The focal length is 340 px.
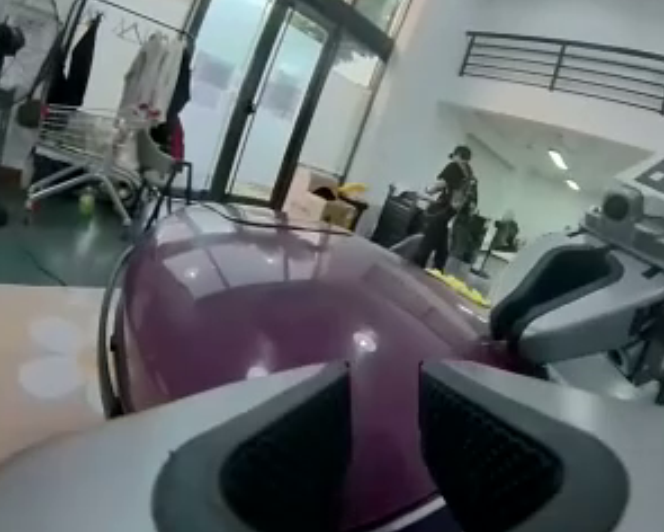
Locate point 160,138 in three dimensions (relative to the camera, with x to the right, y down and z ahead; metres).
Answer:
(-1.419, -0.978, 2.541)

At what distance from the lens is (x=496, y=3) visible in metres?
4.032

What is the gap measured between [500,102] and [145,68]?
14.573 ft

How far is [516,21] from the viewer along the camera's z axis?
384.0 cm

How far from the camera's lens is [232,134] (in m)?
3.414

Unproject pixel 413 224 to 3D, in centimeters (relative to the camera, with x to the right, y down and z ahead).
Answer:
(100.2, -50.5, 412.8)

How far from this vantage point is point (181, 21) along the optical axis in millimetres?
2486

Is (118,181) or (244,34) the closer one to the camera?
(118,181)

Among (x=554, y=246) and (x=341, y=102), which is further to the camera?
(x=341, y=102)

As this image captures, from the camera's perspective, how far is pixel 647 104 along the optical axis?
2758mm

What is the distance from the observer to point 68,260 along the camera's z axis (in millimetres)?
1760

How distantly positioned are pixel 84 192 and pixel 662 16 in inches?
263.02

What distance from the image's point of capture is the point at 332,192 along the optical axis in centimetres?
401.5

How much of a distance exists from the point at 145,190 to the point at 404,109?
348.4 centimetres

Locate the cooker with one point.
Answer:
[282, 298]

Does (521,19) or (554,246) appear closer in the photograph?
(554,246)

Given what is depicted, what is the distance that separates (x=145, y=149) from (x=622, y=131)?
4962 mm

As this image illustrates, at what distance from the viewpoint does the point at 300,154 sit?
402.5 centimetres
